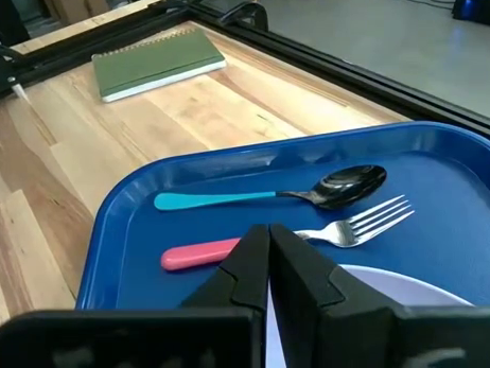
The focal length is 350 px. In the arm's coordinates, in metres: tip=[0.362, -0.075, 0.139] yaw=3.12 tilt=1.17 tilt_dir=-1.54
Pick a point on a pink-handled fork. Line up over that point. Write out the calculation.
Pink-handled fork: pixel (343, 233)
Going straight down, the gripper lands: below the picture
Error right in the picture ≈ 0.056 m
Error up in the picture ≈ 0.101 m
Picture right, in the arm's axes = (cos(yaw), sin(yaw)) = (cos(3.12), sin(3.12)) = (-1.000, 0.022)
Picture up, in the arm's axes = (-sin(yaw), cos(yaw)) = (-0.022, -1.000)
Move = error right × picture right + error up × picture up = 0.056 × (-1.000, 0.022) + 0.101 × (-0.022, -1.000) = (-0.058, -0.100) m
Target = tip + move = (0.362, -0.075) + (-0.058, -0.100) = (0.304, -0.175) m
Distance to move = √((-0.058)² + (-0.100)²) = 0.116 m
Lined up to begin with (within 0.02 m)? 0.116 ≥ 0.02, so no
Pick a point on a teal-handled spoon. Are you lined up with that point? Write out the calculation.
Teal-handled spoon: pixel (263, 196)
Going straight down, the gripper lands: below the picture
Error right in the picture ≈ -0.005 m
Error up in the picture ≈ 0.145 m
Picture right, in the arm's axes = (cos(yaw), sin(yaw)) = (cos(3.12), sin(3.12)) = (-1.000, 0.022)
Picture up, in the arm's axes = (-sin(yaw), cos(yaw)) = (-0.022, -1.000)
Move = error right × picture right + error up × picture up = -0.005 × (-1.000, 0.022) + 0.145 × (-0.022, -1.000) = (0.002, -0.145) m
Target = tip + move = (0.362, -0.075) + (0.002, -0.145) = (0.364, -0.220) m
Distance to move = √(0.002² + (-0.145)²) = 0.145 m
Lined up (within 0.02 m)? 0.145 ≥ 0.02, so no
